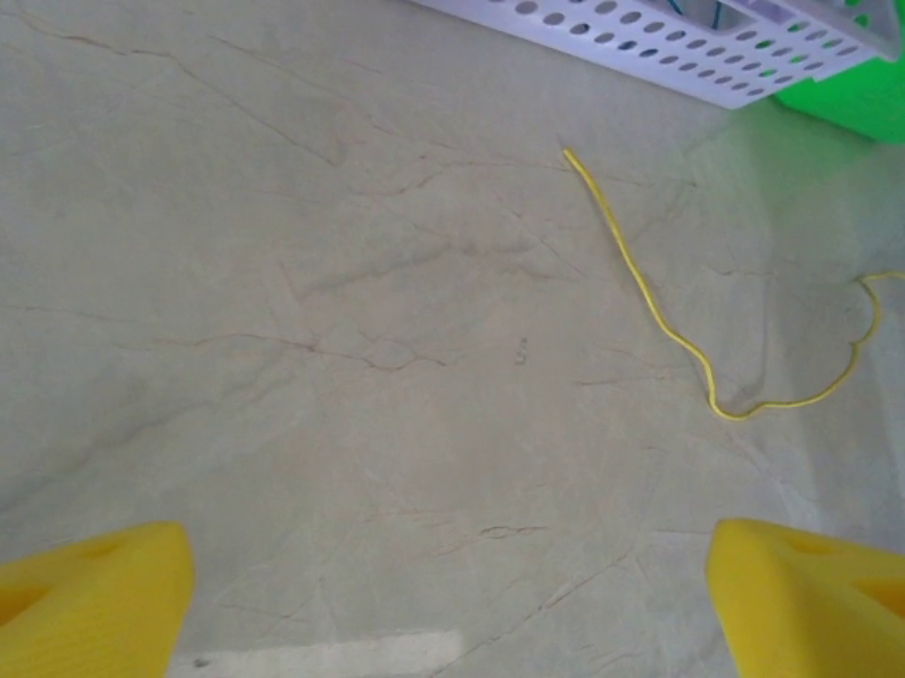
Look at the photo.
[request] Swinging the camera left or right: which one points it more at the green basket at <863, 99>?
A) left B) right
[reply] B
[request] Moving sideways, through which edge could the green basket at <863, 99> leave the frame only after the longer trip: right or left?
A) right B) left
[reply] B
